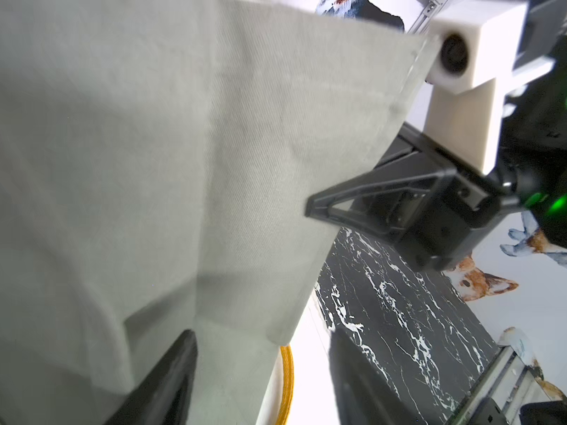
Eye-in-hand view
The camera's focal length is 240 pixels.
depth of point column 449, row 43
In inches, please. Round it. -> 5
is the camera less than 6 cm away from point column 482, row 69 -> No.
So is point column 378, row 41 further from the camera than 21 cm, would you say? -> No.
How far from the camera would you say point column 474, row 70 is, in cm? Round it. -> 12
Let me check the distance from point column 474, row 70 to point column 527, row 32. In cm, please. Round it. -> 2
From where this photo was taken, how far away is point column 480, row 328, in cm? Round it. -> 62
